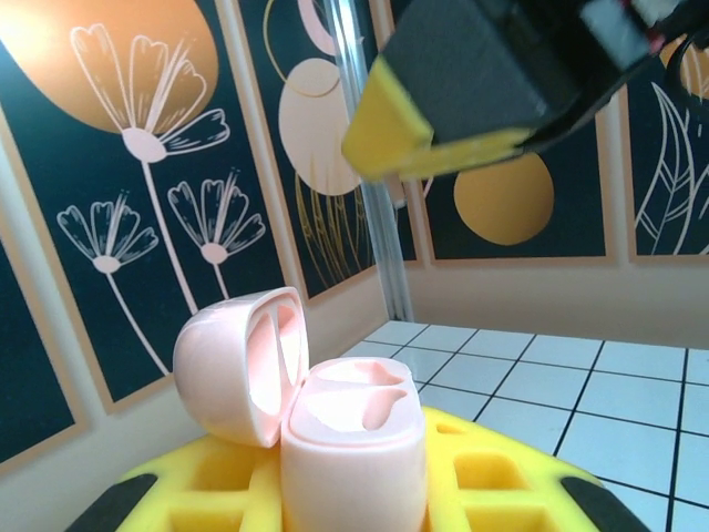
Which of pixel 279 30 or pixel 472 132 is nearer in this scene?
pixel 472 132

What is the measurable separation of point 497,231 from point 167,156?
55.5cm

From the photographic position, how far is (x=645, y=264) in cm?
65.6

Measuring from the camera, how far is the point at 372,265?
0.93m

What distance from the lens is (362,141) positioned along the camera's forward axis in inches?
6.24

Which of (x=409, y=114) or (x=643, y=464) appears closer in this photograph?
(x=409, y=114)

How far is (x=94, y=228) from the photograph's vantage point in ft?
1.70

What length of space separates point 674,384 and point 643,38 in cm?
54.9

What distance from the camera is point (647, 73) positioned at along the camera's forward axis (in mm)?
588

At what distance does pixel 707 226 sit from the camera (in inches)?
23.54

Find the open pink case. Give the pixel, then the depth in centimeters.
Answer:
(352, 444), 5.3 centimeters

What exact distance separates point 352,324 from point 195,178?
41.5 cm

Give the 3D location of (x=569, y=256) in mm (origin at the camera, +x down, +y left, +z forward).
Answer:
(-20, -360, 722)

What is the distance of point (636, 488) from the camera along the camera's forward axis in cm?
39.6

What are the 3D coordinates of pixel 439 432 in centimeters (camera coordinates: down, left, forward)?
(2.8, -1.5, 7.5)

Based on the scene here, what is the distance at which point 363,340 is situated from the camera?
83.8 cm

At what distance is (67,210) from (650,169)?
2.511ft

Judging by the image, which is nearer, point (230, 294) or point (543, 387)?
point (543, 387)
